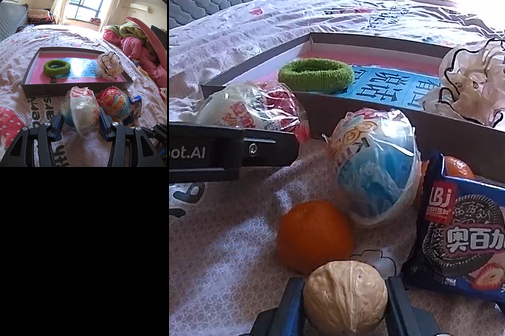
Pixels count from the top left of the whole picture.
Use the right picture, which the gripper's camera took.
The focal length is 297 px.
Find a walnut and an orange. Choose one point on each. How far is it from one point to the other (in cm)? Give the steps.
Walnut: pixel (346, 299), depth: about 10.0 cm
Orange: pixel (314, 236), depth: about 14.0 cm
Gap across the image: about 2.4 cm
Depth gap = 14.0 - 10.0 = 4.0 cm
Straight-line distance = sqrt(gap across the image^2 + depth gap^2) = sqrt(2.4^2 + 4.0^2) = 4.7 cm
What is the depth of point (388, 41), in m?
0.35
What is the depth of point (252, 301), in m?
0.13
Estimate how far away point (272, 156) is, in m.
0.14
